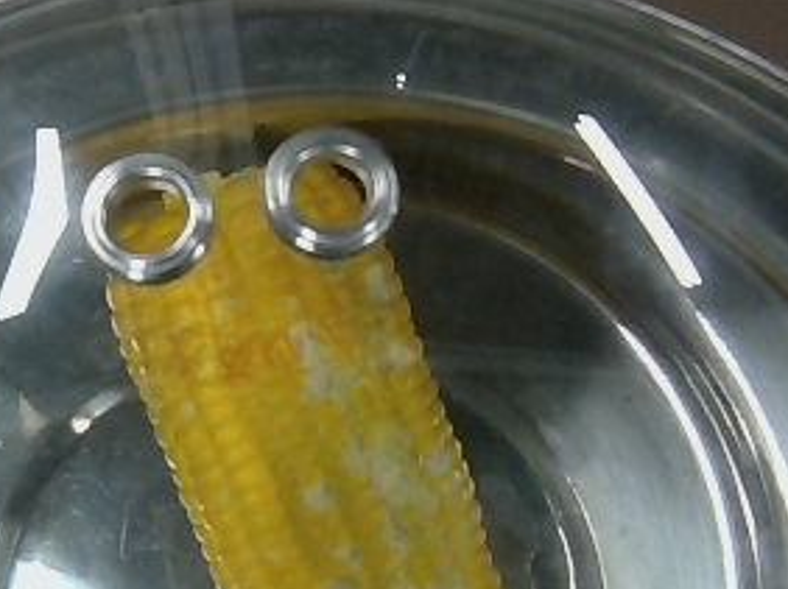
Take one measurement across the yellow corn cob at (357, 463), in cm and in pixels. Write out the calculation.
Real size ≈ 4.9 cm
Endpoints: (194, 523), (451, 430)
Apparent size = sqrt((451 - 194)^2 + (523 - 430)^2) = 273 px
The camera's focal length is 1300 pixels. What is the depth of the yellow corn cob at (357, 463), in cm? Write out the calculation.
Distance = focal length * real size / apparent size = 1300 * 4.9 / 273 = 23.3 cm
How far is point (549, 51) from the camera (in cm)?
18.9
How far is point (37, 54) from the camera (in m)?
0.188
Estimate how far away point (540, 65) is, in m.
0.191
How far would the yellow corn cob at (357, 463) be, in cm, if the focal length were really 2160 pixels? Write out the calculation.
Distance = focal length * real size / apparent size = 2160 * 4.9 / 273 = 38.8 cm
